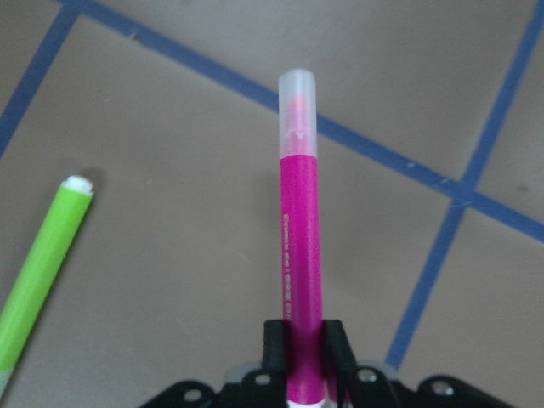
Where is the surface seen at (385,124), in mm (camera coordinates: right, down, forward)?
(63, -45, 224)

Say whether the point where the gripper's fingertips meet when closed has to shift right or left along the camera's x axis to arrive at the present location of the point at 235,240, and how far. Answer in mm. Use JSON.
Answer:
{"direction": "left", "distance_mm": 32}

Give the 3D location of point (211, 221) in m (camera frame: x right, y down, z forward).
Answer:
(-0.033, 0.009, 0.210)

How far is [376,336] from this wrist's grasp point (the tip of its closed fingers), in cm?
7.3

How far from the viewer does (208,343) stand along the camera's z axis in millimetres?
206

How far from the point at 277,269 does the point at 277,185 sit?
45 mm

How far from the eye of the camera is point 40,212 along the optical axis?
0.20m

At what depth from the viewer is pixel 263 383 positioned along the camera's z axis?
111 mm

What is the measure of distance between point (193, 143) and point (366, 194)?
3.90 inches

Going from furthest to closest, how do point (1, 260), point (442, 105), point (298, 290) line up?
point (442, 105)
point (1, 260)
point (298, 290)

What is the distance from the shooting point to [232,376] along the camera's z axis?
11.7 centimetres

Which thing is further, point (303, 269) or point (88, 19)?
point (88, 19)

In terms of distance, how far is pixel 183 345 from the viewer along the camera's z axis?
205mm

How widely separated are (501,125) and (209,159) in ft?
0.56

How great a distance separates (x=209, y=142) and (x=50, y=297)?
0.11 meters

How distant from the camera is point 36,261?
7.46 inches

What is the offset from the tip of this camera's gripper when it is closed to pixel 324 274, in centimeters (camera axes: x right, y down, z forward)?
(1.6, -1.9, 5.5)

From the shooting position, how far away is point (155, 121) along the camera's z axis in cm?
21.2

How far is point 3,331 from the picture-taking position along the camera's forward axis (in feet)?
0.61

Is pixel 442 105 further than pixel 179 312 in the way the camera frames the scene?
Yes

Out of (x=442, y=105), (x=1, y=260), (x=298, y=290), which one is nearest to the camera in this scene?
(x=298, y=290)

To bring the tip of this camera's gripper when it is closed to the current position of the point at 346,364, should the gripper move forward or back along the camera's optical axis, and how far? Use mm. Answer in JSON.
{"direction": "back", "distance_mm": 38}

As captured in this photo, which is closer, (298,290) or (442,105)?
(298,290)

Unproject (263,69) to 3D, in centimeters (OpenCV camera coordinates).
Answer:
(-0.6, -7.5, 21.9)

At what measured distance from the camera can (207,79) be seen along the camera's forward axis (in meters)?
0.22

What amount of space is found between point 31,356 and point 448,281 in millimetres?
224

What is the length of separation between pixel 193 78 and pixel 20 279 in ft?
0.44
